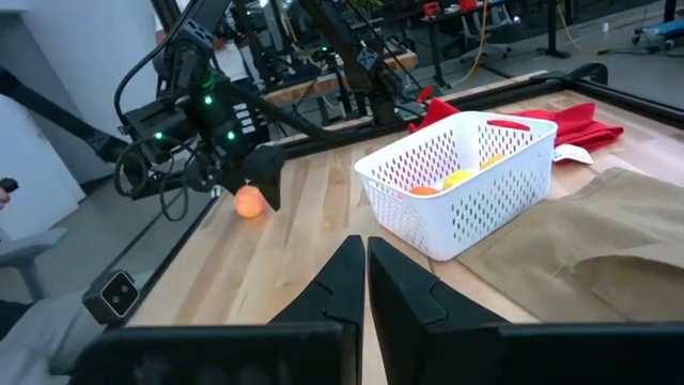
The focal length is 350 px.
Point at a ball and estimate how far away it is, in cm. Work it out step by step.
Pixel: (248, 202)
Edge pixels: (234, 202), (264, 202)
Span in pixels = 264 − 234 = 30 px
Actual span ≈ 4.9 cm
Depth = focal length × actual span ÷ span in pixels = 350 × 4.9 ÷ 30 = 57.2 cm
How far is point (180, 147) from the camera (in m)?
0.489
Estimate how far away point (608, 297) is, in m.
0.260
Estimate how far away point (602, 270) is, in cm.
26.8
